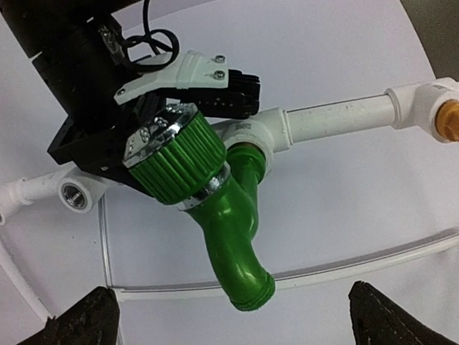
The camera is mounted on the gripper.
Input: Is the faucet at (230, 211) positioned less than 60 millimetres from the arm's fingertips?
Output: yes
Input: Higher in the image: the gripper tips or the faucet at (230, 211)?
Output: the faucet at (230, 211)
